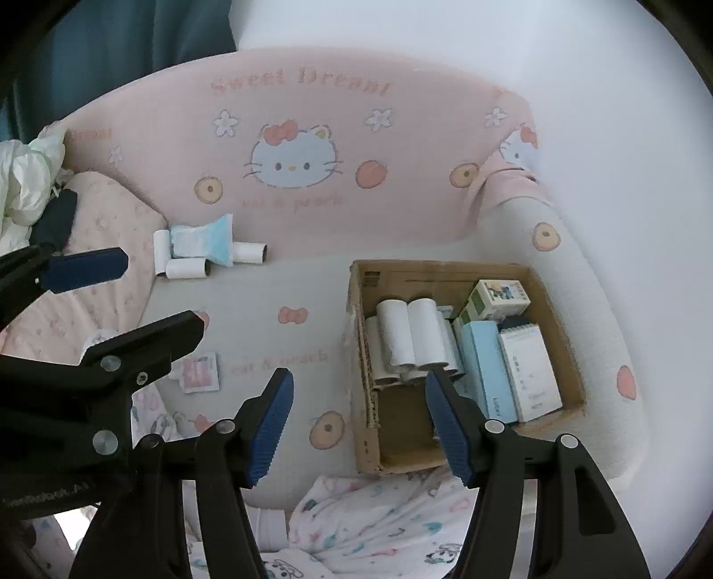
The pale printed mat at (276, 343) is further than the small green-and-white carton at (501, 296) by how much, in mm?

99 mm

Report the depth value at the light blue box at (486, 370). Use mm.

337 mm

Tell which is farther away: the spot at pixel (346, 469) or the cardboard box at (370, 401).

The spot at pixel (346, 469)

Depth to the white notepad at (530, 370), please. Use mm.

320 mm

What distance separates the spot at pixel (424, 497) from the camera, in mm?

274 mm

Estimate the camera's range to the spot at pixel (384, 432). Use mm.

371 mm

